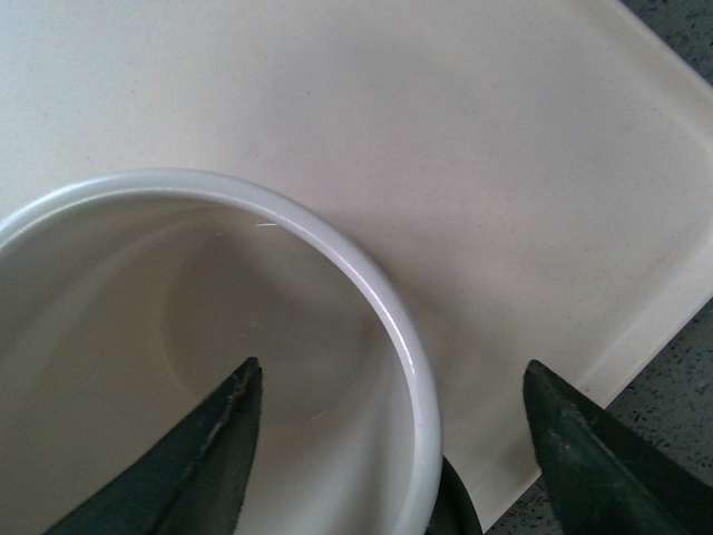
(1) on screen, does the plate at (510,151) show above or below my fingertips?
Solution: Above.
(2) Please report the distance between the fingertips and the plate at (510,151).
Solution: 9.5 cm.
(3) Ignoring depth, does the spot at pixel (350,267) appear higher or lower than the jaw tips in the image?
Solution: Higher.
